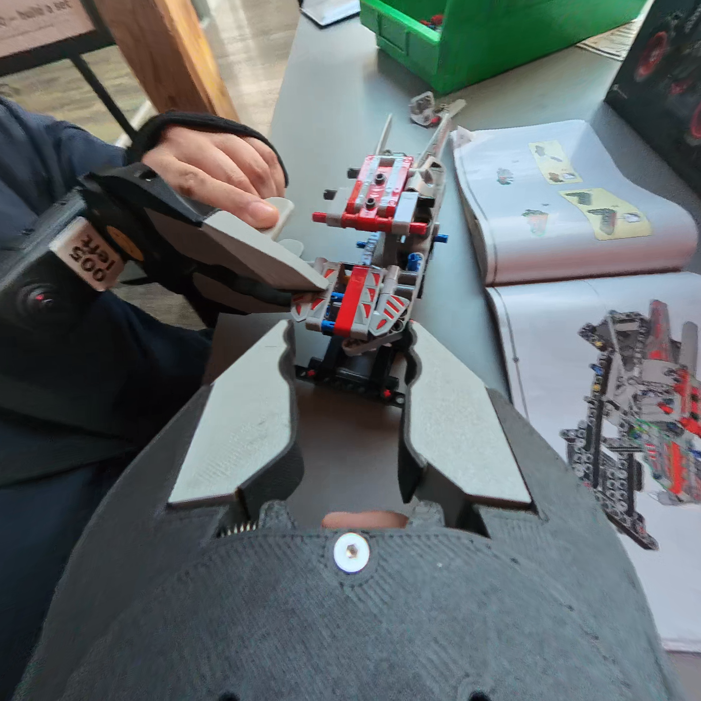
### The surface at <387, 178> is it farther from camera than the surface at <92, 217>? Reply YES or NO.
NO.

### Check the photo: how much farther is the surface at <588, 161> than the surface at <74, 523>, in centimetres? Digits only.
6.4

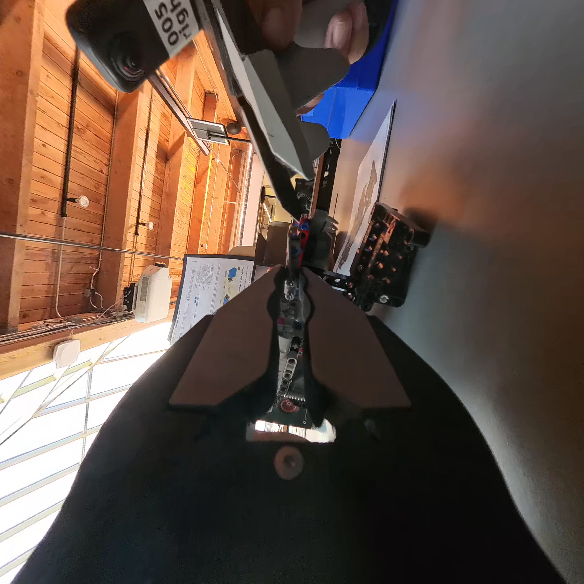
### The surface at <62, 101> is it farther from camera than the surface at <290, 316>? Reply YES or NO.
YES.

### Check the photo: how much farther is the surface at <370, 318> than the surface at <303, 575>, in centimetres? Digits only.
5.6

